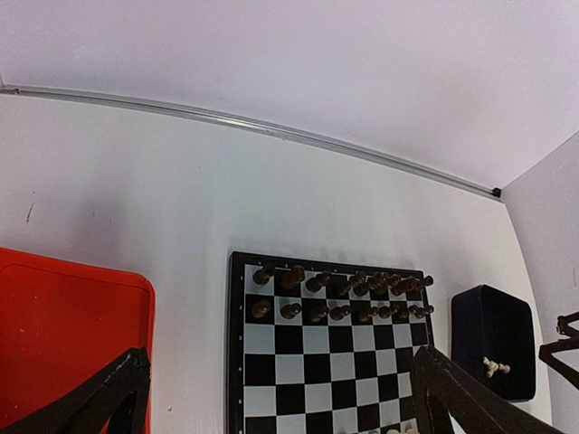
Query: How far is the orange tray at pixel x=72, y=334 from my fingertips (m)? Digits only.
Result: 0.257
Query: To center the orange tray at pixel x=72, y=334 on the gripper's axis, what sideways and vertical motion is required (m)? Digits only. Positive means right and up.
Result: -0.203, -0.122
